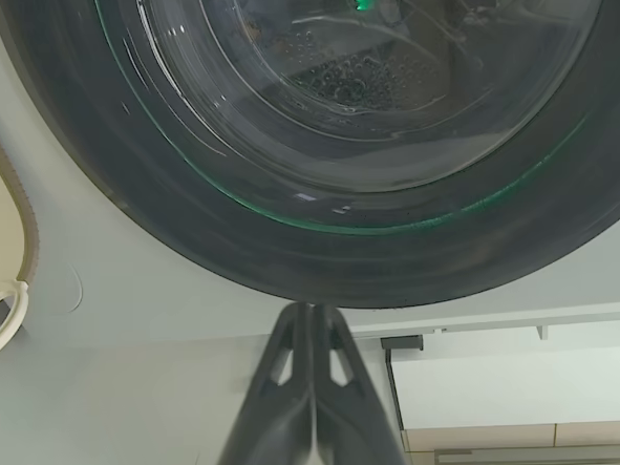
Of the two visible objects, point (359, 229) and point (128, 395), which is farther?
point (128, 395)

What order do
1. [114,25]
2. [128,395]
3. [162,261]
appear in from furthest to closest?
[128,395]
[162,261]
[114,25]

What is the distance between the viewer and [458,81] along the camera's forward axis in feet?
1.185

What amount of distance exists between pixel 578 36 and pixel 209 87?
0.242 m

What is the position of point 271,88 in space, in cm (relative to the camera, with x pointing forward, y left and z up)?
(37.8, 2.7, 10.4)

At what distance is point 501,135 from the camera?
13.76 inches

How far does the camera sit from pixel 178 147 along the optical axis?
0.360 m

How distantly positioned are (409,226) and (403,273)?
3.6 cm

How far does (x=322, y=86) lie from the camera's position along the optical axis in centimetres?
38.1

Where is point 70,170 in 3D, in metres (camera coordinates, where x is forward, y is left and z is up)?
(0.408, 0.190, 0.049)

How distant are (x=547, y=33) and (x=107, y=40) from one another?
0.922 ft

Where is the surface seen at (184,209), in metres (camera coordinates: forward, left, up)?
(0.373, 0.090, 0.016)

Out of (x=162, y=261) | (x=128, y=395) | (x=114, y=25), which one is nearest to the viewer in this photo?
(x=114, y=25)

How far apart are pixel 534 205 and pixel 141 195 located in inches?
10.87

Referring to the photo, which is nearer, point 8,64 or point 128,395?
point 8,64

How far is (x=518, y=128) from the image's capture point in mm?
343

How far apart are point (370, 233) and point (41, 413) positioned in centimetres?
52.8

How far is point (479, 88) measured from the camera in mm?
355

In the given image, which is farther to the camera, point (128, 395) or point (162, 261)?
point (128, 395)

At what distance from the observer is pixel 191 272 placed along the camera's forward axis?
44.8cm

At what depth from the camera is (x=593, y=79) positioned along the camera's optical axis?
320 millimetres

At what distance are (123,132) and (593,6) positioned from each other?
0.308m

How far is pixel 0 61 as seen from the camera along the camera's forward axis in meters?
0.364
